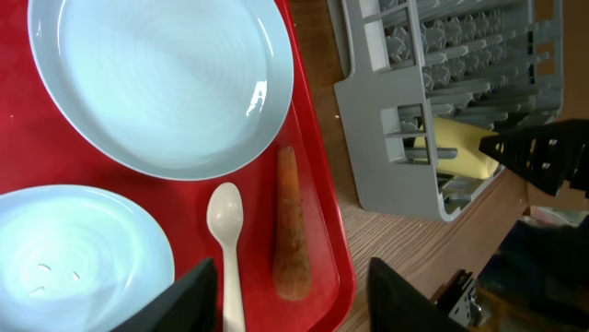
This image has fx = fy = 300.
Depth of the surface at (349,18) from the viewer? Round it. Spell it out.
twenty-nine centimetres
If you stretched a string from the surface at (159,88) straight to the surface at (105,174), how long would it be? Round it. Spell it out.
seven centimetres
Work out how far the surface at (299,95) is from the camera's viewpoint. Round it. Spell it out.
twenty-nine centimetres
Camera distance of the surface at (389,202)? Round it. Spell it out.
thirty-four centimetres
Compute the depth of the surface at (159,88) in camera coordinates. Round it. Spell it out.
twenty-two centimetres
what depth is the surface at (441,26) at
Round it. Spell it out.
forty-four centimetres
